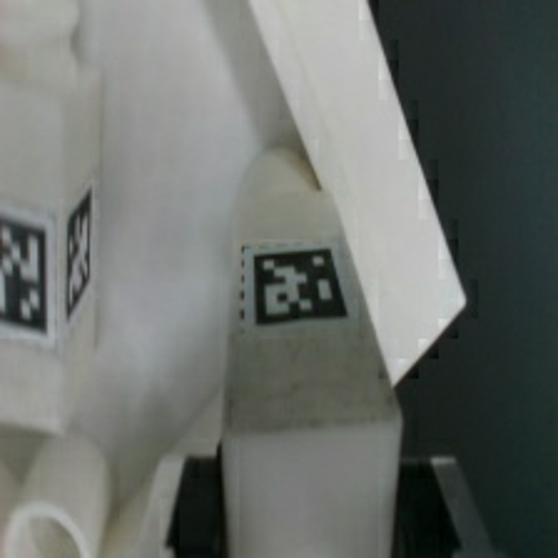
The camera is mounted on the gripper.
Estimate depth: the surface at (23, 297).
12.4 cm
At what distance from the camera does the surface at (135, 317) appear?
16.0 cm
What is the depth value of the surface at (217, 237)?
15.3 cm
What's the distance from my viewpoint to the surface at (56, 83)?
11.7 cm
